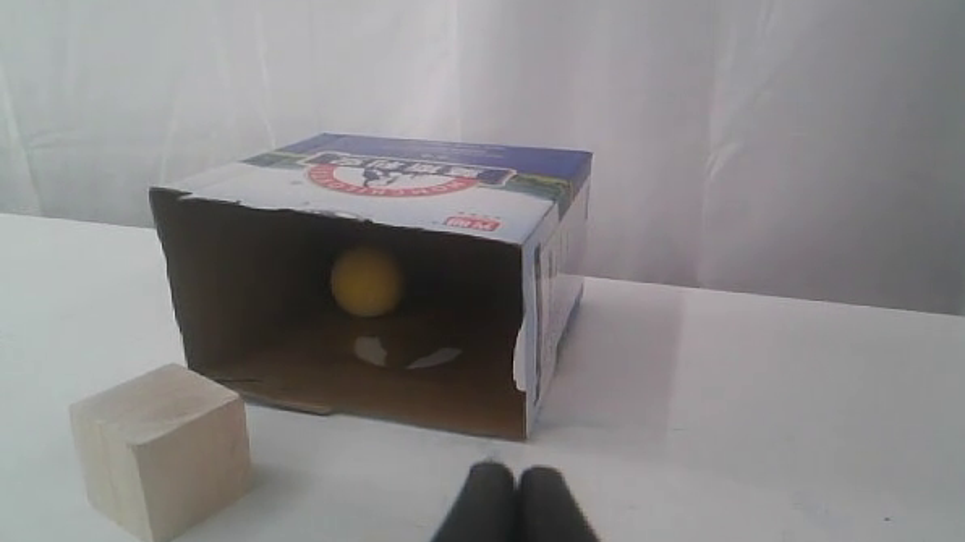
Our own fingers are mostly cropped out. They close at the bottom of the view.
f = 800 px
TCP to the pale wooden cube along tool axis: 0.248 m
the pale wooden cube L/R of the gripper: Left
